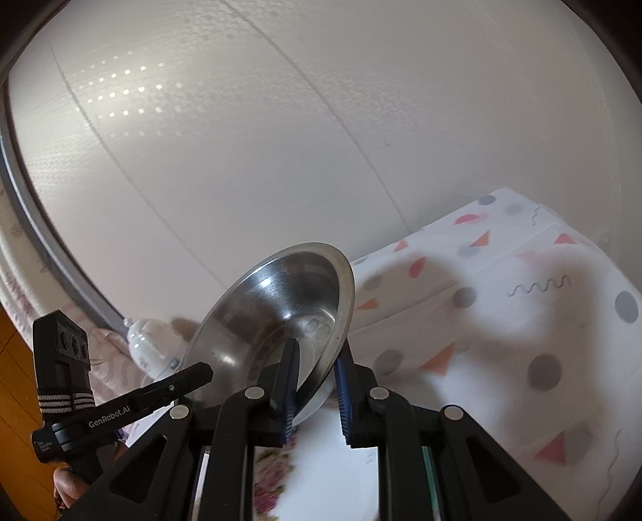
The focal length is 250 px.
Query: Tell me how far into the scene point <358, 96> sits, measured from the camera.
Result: 30.0 centimetres
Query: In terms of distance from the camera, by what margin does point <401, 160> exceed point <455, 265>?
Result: 9.3 centimetres
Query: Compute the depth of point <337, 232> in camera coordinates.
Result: 43.4 centimetres
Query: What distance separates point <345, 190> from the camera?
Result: 39.0 centimetres
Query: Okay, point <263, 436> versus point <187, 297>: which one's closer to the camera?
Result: point <263, 436>
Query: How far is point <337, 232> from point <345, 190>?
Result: 7.9 centimetres
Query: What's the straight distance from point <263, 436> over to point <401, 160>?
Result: 40.3 centimetres
